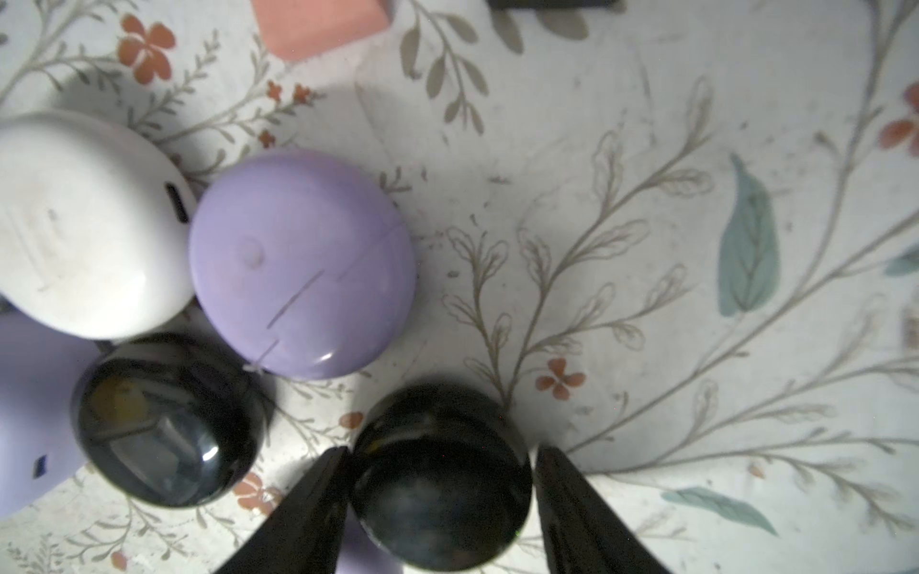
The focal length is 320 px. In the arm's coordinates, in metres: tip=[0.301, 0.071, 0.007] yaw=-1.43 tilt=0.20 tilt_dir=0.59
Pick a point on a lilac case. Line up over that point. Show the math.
Lilac case: pixel (304, 263)
Going straight down, the gripper lands at: (447, 464)
Error right in the picture ≈ -0.027 m
Error up in the picture ≈ 0.060 m
Picture right, in the arm's axes = (cos(yaw), sin(yaw)) = (cos(-1.43), sin(-1.43)) = (0.140, -0.990)
Picture up, in the arm's axes = (-sin(yaw), cos(yaw)) = (0.990, 0.140)
Move = error right × picture right + error up × picture up = -0.027 × (0.140, -0.990) + 0.060 × (0.990, 0.140) = (0.056, 0.035) m
Goal = tip + move = (0.301, 0.071) + (0.056, 0.035) = (0.357, 0.106) m
Length of the move = √(0.056² + 0.035²) = 0.066 m
Lined up to begin with (within 0.02 m)? 0.066 ≥ 0.02, so no
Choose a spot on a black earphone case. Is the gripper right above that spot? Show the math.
Black earphone case: pixel (441, 491)
Going straight down, the gripper lands at: (447, 464)
Error right in the picture ≈ 0.000 m
Error up in the picture ≈ 0.009 m (as if seen from straight overhead; perspective puts the point's pixel below the landing spot)
Picture right, in the arm's axes = (cos(yaw), sin(yaw)) = (cos(-1.43), sin(-1.43)) = (0.140, -0.990)
Picture up, in the arm's axes = (-sin(yaw), cos(yaw)) = (0.990, 0.140)
Move = error right × picture right + error up × picture up = 0.000 × (0.140, -0.990) + 0.009 × (0.990, 0.140) = (0.009, 0.001) m
Goal = tip + move = (0.301, 0.071) + (0.009, 0.001) = (0.310, 0.072) m
Length of the move = √(0.009² + 0.001²) = 0.009 m
Lined up (within 0.02 m)? 0.009 < 0.02, so yes
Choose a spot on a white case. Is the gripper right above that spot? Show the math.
White case: pixel (84, 223)
Going straight down, the gripper lands at: (447, 464)
Error right in the picture ≈ -0.075 m
Error up in the picture ≈ 0.067 m
Picture right, in the arm's axes = (cos(yaw), sin(yaw)) = (cos(-1.43), sin(-1.43)) = (0.140, -0.990)
Picture up, in the arm's axes = (-sin(yaw), cos(yaw)) = (0.990, 0.140)
Move = error right × picture right + error up × picture up = -0.075 × (0.140, -0.990) + 0.067 × (0.990, 0.140) = (0.056, 0.084) m
Goal = tip + move = (0.301, 0.071) + (0.056, 0.084) = (0.357, 0.155) m
Length of the move = √(0.056² + 0.084²) = 0.101 m
Lined up (within 0.02 m)? 0.101 ≥ 0.02, so no
